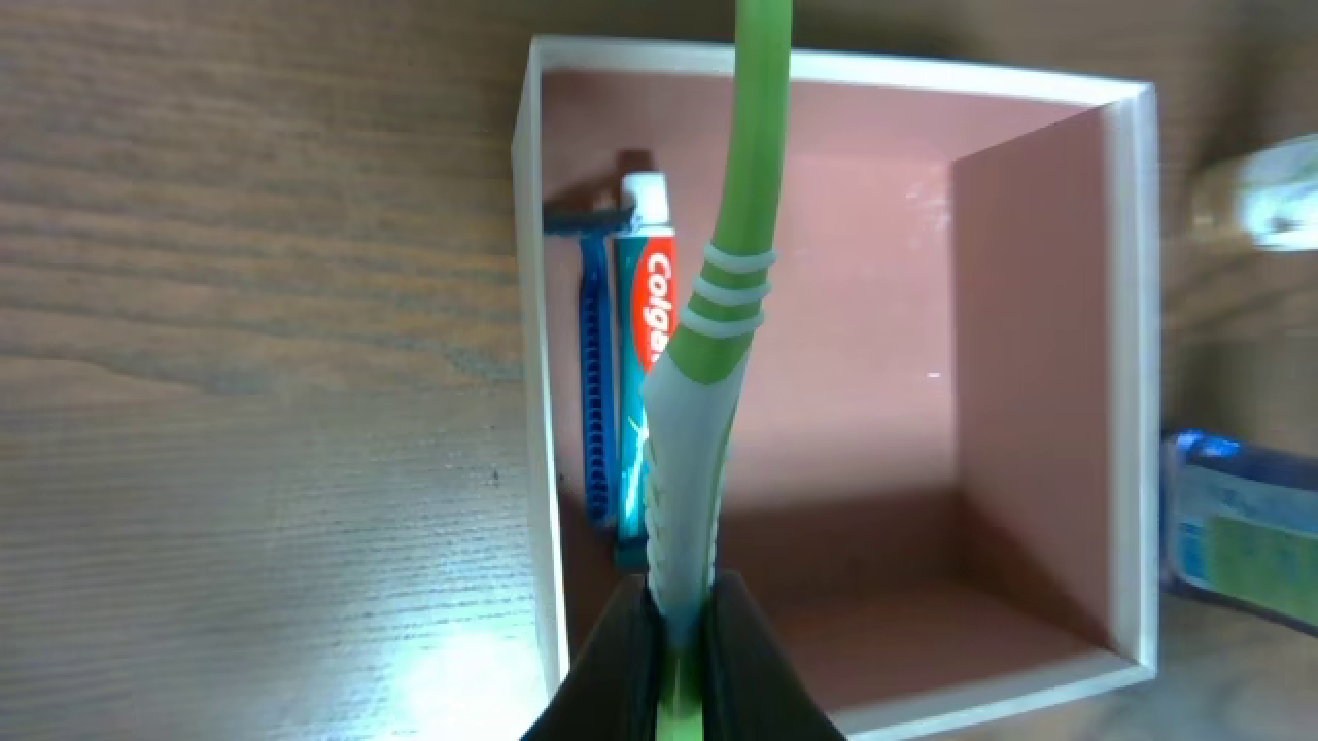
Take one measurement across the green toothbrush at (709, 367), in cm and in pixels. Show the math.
Real span: about 1.0 cm
Opposite edges: (657, 360), (743, 373)
Apparent span = sqrt((743 - 657)^2 + (373 - 360)^2) = 87 px
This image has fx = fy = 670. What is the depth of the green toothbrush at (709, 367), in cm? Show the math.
Depth = focal length * real span / apparent span = 670 * 1.0 / 87 = 7.7 cm
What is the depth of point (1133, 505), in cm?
21.6
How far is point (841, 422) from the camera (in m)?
0.283
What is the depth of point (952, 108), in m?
0.208
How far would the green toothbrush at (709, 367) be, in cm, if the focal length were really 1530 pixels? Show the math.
Depth = focal length * real span / apparent span = 1530 * 1.0 / 87 = 17.6 cm
